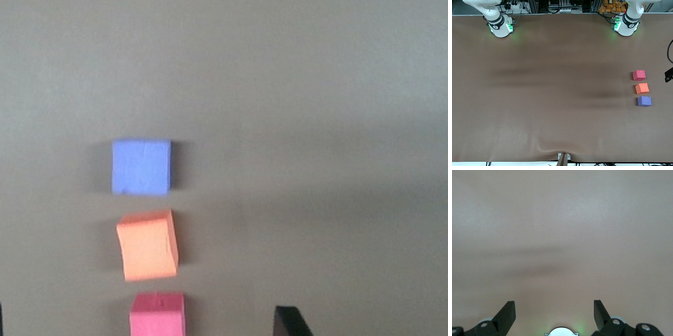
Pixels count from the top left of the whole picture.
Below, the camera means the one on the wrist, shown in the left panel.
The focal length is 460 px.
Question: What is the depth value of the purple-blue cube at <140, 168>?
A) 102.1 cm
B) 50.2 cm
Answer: B) 50.2 cm

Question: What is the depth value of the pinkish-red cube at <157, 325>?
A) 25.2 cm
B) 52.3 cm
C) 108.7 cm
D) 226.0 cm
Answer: B) 52.3 cm

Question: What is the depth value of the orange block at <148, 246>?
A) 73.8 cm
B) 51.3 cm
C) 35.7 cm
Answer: B) 51.3 cm

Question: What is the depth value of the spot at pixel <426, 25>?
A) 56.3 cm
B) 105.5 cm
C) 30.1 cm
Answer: A) 56.3 cm

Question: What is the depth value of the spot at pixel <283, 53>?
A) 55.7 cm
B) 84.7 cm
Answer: A) 55.7 cm

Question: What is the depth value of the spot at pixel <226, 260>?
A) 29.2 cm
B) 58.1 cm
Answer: B) 58.1 cm

